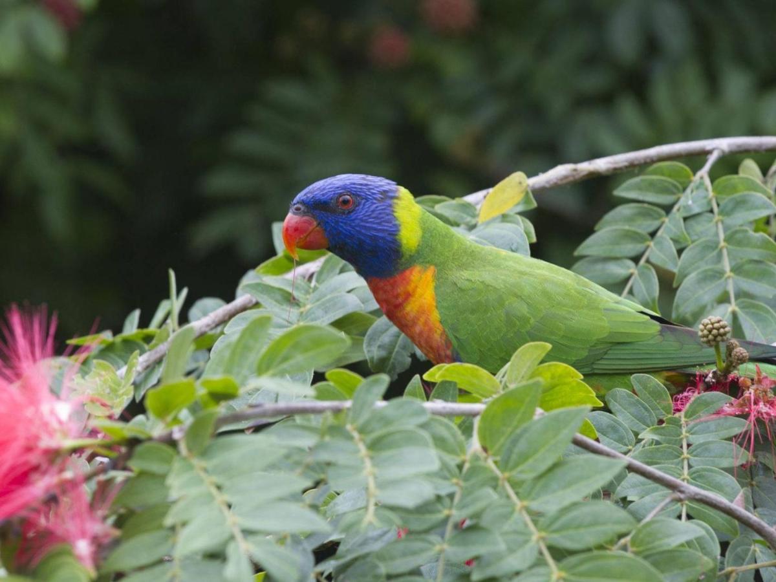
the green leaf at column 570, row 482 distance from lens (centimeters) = 57.1
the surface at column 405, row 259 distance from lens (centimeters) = 85.6
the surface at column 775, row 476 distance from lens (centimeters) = 69.5
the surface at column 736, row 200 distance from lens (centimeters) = 82.0
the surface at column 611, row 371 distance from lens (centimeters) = 83.3
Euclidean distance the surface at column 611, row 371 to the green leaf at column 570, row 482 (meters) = 0.271
